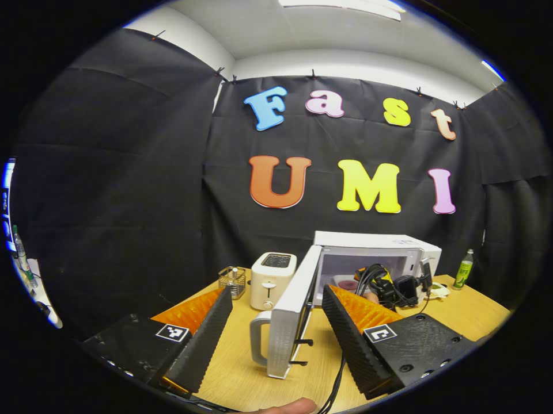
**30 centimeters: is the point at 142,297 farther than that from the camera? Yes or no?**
yes

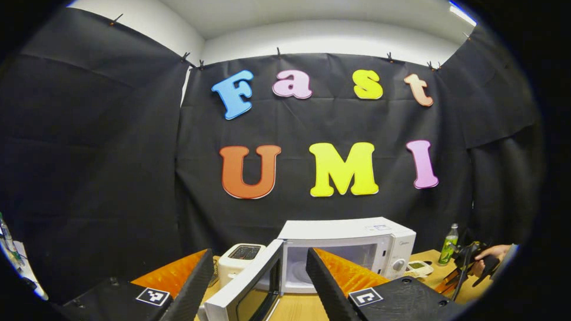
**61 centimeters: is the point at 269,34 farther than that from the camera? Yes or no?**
yes

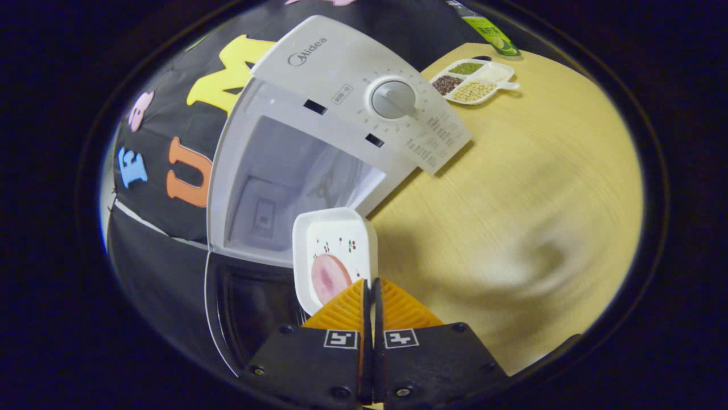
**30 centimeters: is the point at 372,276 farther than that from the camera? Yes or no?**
no

